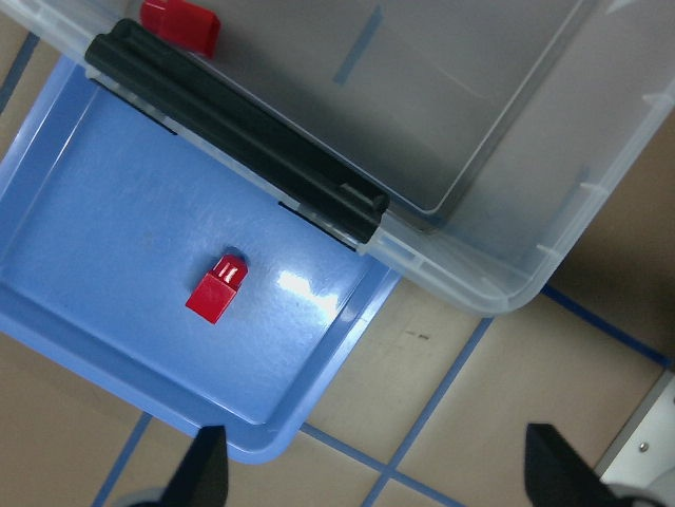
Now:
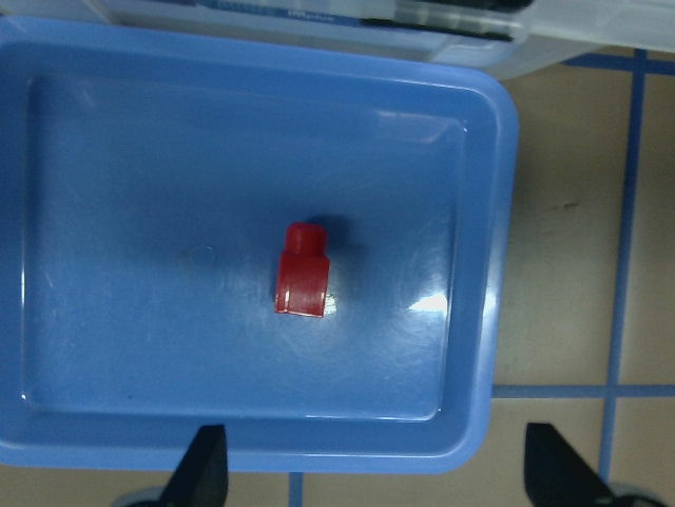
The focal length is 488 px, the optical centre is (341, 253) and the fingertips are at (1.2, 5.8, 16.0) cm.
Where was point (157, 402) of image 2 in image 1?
[82, 319]
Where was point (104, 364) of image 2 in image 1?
[59, 277]
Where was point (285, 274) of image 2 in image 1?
[203, 286]
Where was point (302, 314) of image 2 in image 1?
[201, 316]
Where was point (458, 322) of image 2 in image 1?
[307, 372]
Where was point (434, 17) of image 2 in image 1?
[317, 220]
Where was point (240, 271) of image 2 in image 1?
[181, 265]
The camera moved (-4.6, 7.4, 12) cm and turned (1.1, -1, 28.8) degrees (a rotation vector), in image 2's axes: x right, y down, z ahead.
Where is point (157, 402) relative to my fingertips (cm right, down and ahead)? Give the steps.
Same point in image 1: (82, 319)
Lens distortion: small
Without the rotation = (82, 319) rotated by (-1.1, 1, -28.8) degrees = (157, 442)
Shift in y = 442 - 402 = 40 px
Pixels from centre = 442 - 253 = 189 px
Depth = (focal length · move down - pixels from centre · move ahead) / shift = (488 · 7.4 - 189 · 12) / 40 = (3611.2 - 2268) / 40 = 1343.2 / 40 = 33.6 cm
Right of the camera = (x - centre x) · depth / focal length = (157 - 341) · 33.6 / 488 = -12.7 cm
Down from the camera = (y - centre y) · depth / focal length = (402 - 253) · 33.6 / 488 = 10.3 cm
Offset = (right, down, depth) - fingertips = (-12.7, 10.3, 33.6) - (1.2, 5.8, 16.0) = (-13.9, 4.5, 17.6) cm
Between the fingers? no
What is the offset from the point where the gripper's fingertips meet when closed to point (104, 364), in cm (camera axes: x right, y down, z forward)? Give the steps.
Same point in image 1: (59, 277)
Lens distortion: small
Without the rotation = (59, 277) rotated by (-1.1, 1, -28.8) degrees = (117, 416)
Shift in y = 416 - 364 = 52 px
Pixels from centre = 416 - 253 = 163 px
Depth = (focal length · move down - pixels from centre · move ahead) / shift = (488 · 7.4 - 163 · 12) / 52 = (3611.2 - 1956) / 52 = 1655.2 / 52 = 31.8 cm
Right of the camera = (x - centre x) · depth / focal length = (104 - 341) · 31.8 / 488 = -15.4 cm
Down from the camera = (y - centre y) · depth / focal length = (364 - 253) · 31.8 / 488 = 7.2 cm
Offset = (right, down, depth) - fingertips = (-15.4, 7.2, 31.8) - (1.2, 5.8, 16.0) = (-16.6, 1.4, 15.8) cm
Between the fingers? no
